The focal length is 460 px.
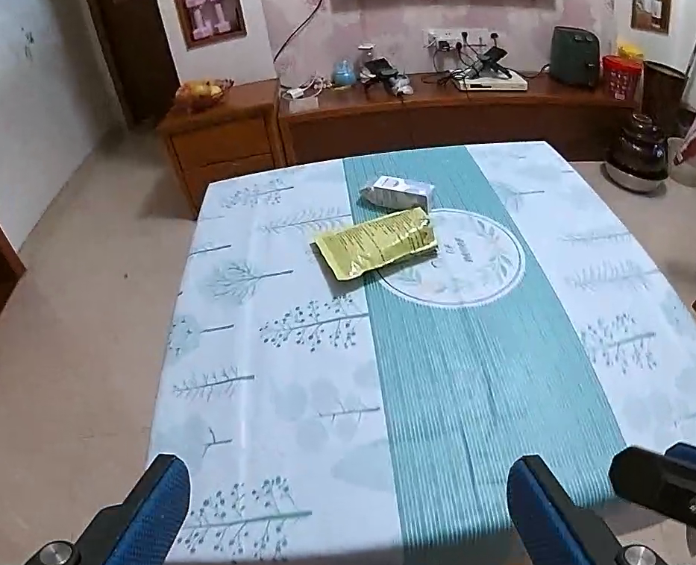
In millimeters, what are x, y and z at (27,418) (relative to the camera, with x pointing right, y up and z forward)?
(-1116, -435, 1255)

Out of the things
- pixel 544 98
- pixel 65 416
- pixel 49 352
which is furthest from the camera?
pixel 544 98

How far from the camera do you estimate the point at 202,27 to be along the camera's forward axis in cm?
181.6

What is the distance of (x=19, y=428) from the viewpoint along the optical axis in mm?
1224

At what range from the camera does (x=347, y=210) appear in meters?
0.689

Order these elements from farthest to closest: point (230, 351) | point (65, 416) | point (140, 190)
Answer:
point (140, 190), point (65, 416), point (230, 351)

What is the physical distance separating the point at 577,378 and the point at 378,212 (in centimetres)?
37.1

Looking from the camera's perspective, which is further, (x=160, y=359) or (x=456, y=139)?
(x=456, y=139)

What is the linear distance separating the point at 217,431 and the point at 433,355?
0.234 metres

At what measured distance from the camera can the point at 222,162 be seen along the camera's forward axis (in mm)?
1833

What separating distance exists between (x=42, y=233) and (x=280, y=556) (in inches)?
99.40

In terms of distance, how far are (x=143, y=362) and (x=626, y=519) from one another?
1.420 meters

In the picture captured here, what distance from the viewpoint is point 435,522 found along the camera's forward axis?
1.100ft

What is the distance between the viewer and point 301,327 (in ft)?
1.700

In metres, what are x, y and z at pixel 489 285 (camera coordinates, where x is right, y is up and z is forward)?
(0.171, -0.001, 0.537)

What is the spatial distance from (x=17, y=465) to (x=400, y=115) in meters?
1.981

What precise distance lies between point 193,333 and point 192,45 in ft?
5.981

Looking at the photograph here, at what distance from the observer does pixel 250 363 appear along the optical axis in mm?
486

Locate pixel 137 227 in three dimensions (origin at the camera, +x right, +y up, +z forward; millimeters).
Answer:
(-1014, 288, 2058)

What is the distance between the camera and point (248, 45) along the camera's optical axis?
6.181 feet

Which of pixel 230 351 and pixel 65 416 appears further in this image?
pixel 65 416

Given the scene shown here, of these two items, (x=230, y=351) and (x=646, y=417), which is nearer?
(x=646, y=417)

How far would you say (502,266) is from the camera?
55.9 centimetres
